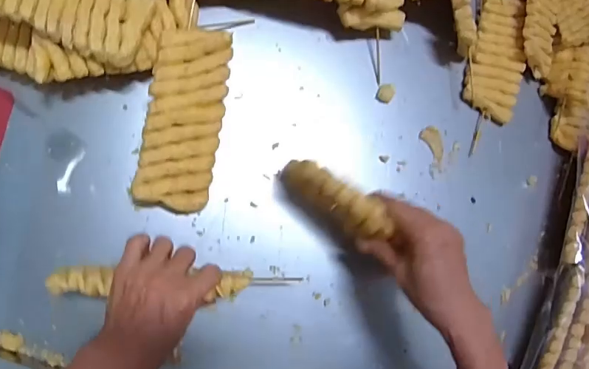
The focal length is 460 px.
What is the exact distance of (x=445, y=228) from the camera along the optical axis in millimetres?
360

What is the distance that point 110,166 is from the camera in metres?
0.42

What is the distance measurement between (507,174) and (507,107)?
0.259 feet

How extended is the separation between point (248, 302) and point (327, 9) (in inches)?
12.83

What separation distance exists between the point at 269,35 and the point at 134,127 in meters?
0.17

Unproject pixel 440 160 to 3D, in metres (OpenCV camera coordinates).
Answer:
(0.166, -0.026, 0.495)

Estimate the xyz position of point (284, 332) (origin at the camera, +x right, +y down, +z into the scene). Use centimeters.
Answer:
(-0.6, 14.8, 44.1)

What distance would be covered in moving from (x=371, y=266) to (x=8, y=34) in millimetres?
449

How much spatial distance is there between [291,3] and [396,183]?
22.4cm

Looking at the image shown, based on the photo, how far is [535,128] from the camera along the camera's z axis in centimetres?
52.8

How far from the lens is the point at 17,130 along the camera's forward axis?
0.40 metres

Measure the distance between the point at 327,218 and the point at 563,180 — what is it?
0.33 meters

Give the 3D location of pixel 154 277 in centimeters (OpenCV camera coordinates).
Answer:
(-10.3, 7.0, 32.3)

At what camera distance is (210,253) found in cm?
43.3

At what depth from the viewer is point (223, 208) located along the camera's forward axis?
0.44 metres

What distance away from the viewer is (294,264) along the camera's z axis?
0.45 metres

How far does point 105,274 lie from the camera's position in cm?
34.4

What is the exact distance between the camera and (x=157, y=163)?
1.304 feet
